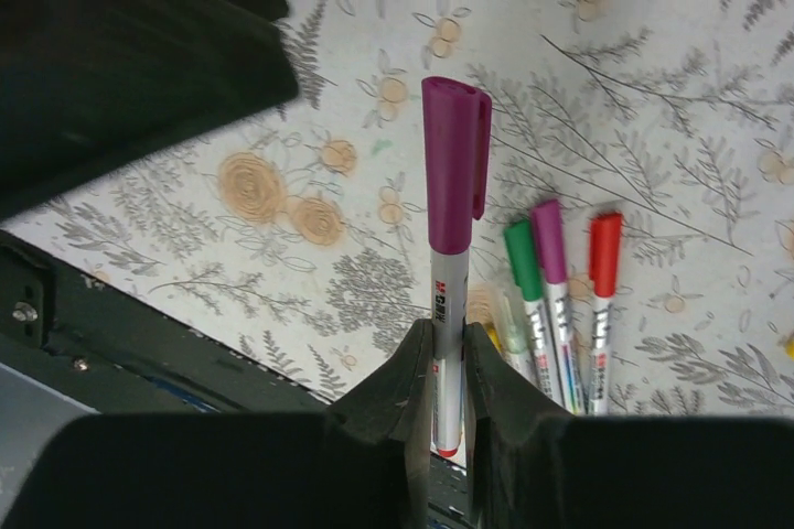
Checking: how far is the green cap near (517,234) from my camera right now? (in centimetres) Reply in plain English.
Answer:
The green cap near (517,234) is at a depth of 22.9 cm.
Can you see whether the red pen cap near (608,223) or the magenta cap near (455,104) is farther from the camera? Reply in plain English.
Answer:
Looking at the red pen cap near (608,223) and the magenta cap near (455,104), the one further back is the red pen cap.
What is the longest dimension of the magenta cap near (455,104)? (in centimetres) Reply in plain English.
Answer:
The actual length of the magenta cap near (455,104) is close to 3.9 cm.
